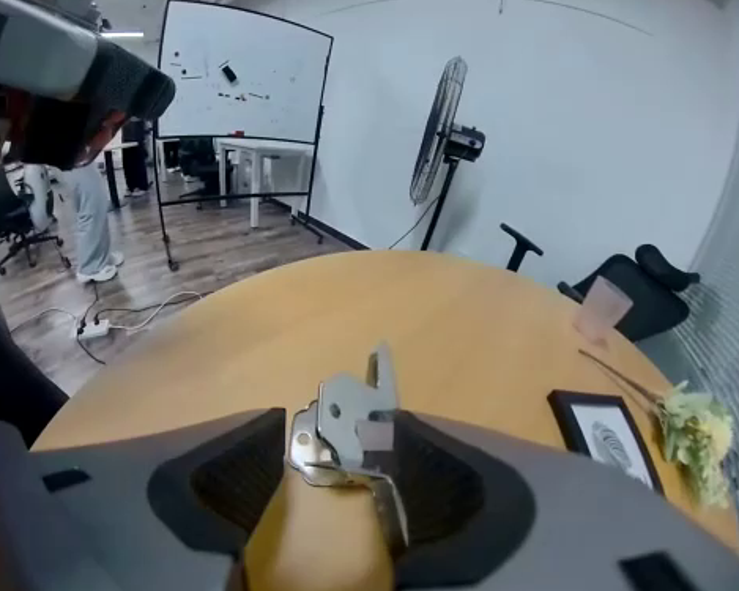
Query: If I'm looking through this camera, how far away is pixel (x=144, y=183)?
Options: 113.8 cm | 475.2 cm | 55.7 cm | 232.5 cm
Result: 232.5 cm
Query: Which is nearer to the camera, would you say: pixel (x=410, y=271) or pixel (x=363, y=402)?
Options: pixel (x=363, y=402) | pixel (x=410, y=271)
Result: pixel (x=363, y=402)
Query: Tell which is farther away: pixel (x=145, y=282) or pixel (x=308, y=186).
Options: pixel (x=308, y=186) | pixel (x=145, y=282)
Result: pixel (x=308, y=186)
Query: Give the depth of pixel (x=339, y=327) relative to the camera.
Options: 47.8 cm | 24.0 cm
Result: 24.0 cm
